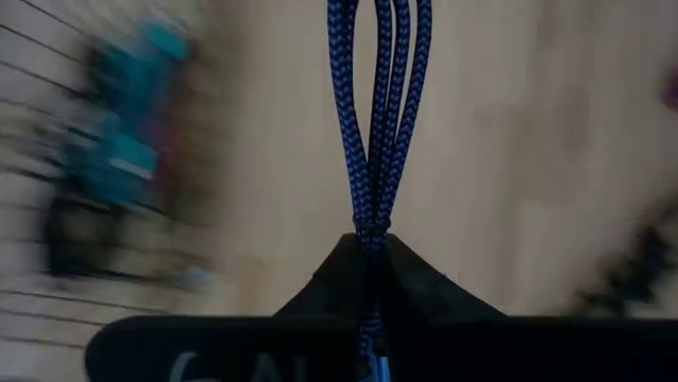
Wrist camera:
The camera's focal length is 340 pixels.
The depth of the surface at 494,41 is thirty centimetres.
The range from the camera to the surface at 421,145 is thirty centimetres.
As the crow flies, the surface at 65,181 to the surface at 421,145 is thirty-three centimetres.
